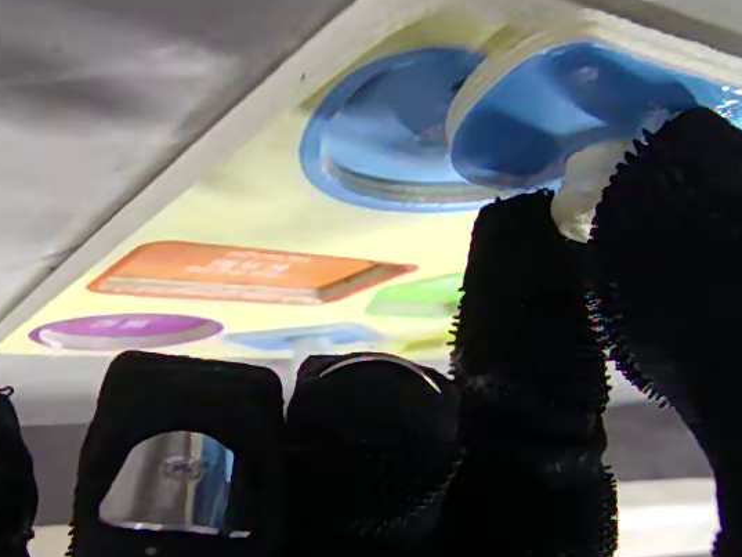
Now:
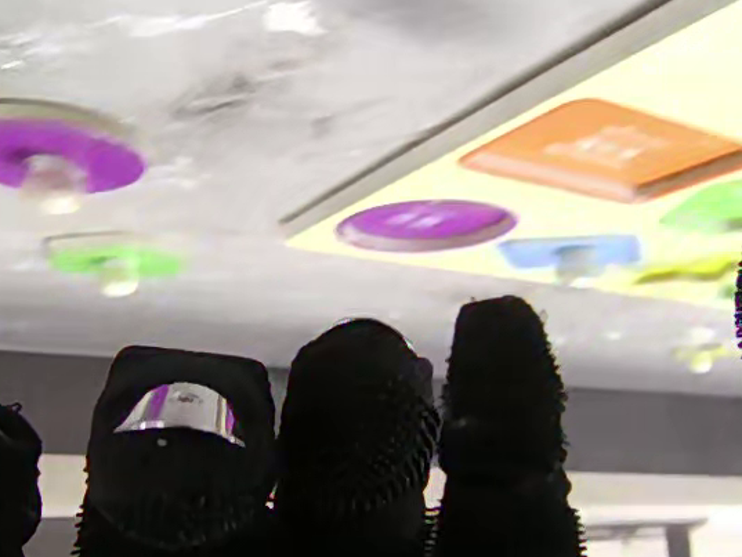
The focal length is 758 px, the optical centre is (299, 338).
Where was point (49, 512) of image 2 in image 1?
out of view
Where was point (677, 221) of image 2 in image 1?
[387, 311]
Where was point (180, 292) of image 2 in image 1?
out of view
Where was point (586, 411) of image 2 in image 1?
hidden
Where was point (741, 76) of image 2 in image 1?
[313, 212]
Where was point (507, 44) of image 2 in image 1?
[50, 192]
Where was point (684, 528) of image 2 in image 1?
hidden
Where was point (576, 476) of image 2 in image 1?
hidden
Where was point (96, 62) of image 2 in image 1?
out of view
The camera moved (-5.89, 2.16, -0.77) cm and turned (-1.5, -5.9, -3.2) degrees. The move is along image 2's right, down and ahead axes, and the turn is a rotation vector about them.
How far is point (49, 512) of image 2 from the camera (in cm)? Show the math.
Match in image 1: out of view, so can't triangulate
Depth ≈ 48.3 cm
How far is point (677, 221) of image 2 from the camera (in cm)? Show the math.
Match in image 1: (387, 311)
Lens distortion: small
Without the rotation = (387, 311) rotated by (1.5, 5.9, 3.2) degrees = (469, 298)
Disparity in x = 469 - 677 = -208 px
Pixels from centre = 469 - 299 = 170 px
Depth = (focal length * move right - pixels from centre * move ahead) / disparity = (758 * (-5.89) - 170 * (-0.77)) / (-208) = (-4464.62 - (-130.9)) / (-208) = -4333.72 / (-208) = 20.8 cm
